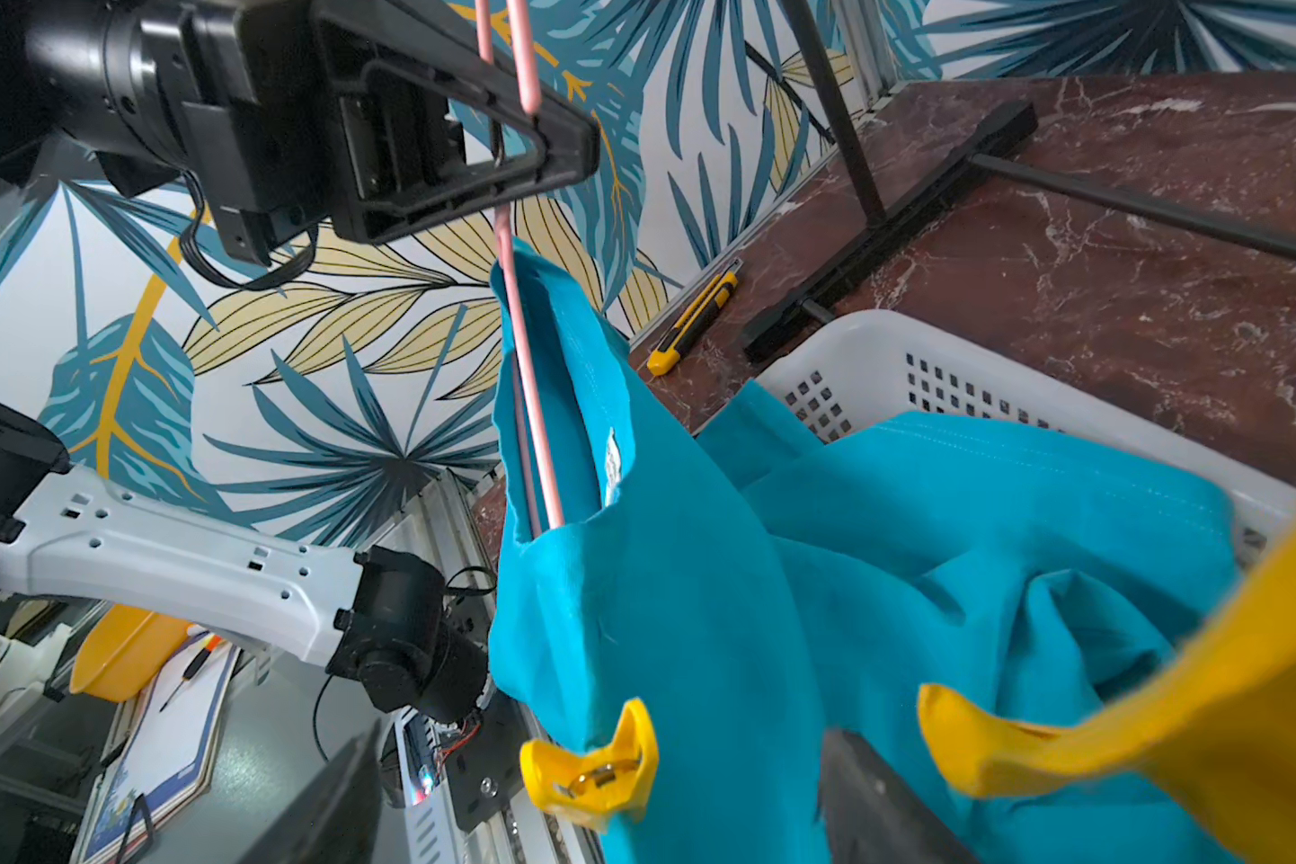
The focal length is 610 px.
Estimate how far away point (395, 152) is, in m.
0.19
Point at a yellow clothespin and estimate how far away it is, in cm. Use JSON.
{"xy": [590, 788], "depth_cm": 14.2}
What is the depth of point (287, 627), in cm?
40.3
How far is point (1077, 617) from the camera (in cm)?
21.1
